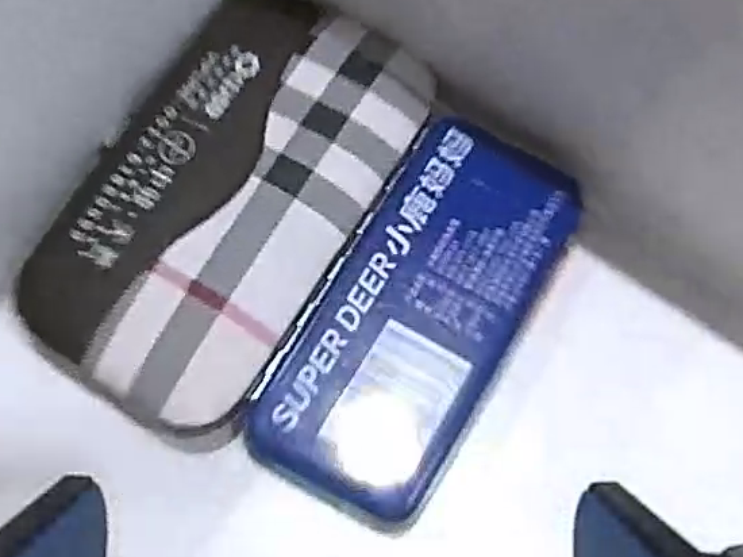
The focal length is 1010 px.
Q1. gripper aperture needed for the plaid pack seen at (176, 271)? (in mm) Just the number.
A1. 64

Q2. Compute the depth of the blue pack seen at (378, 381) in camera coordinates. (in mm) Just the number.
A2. 240

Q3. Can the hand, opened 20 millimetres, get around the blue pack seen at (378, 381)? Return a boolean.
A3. false

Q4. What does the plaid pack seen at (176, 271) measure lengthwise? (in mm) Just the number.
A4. 116

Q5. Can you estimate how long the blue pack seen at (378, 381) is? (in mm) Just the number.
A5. 100

